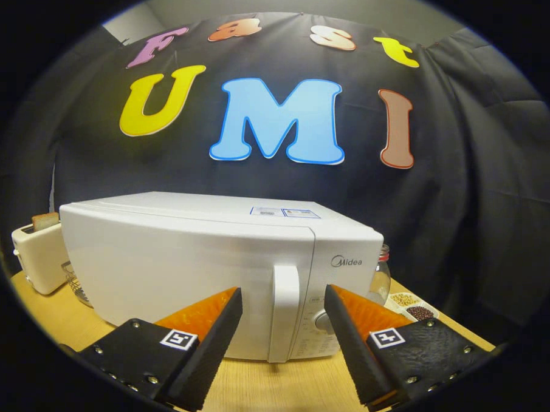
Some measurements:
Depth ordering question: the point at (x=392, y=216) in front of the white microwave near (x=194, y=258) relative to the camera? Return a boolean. false
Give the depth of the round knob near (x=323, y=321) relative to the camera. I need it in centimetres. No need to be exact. about 17 centimetres
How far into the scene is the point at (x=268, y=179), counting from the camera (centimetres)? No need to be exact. about 49 centimetres
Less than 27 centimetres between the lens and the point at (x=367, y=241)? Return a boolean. true
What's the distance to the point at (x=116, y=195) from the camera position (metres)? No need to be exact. about 0.50 metres
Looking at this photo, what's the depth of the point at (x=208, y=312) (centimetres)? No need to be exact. about 10 centimetres
